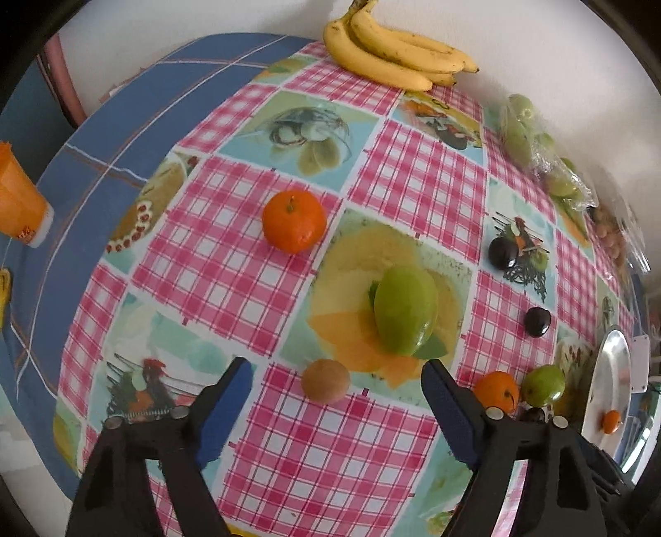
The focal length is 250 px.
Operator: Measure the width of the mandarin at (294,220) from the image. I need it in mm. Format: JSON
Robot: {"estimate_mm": 41}
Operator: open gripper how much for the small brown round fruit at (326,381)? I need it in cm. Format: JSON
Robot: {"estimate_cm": 2.7}
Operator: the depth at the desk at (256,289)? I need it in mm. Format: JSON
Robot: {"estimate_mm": 158}
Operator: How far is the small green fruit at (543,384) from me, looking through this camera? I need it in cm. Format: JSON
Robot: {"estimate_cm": 14.1}
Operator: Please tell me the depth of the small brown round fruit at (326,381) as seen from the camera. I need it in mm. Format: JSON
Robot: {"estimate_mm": 129}
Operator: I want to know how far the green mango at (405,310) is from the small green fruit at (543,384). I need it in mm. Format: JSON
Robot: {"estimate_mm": 142}
